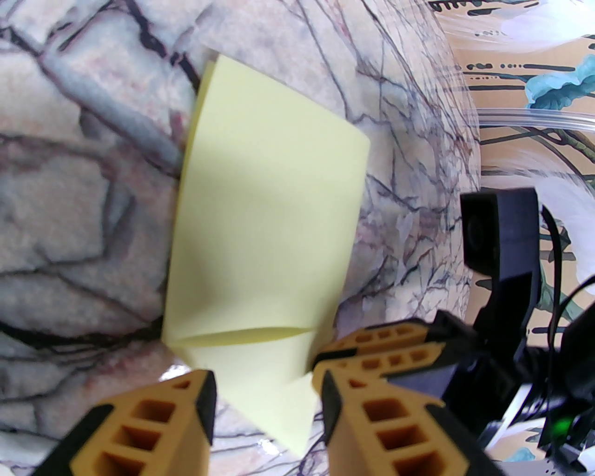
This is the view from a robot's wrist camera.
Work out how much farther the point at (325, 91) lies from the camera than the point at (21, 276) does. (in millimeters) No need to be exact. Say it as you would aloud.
Eighty-three millimetres.
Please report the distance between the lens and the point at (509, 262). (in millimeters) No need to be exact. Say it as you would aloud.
One hundred seven millimetres.
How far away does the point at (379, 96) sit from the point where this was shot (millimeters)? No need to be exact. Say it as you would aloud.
One hundred eighty-five millimetres.
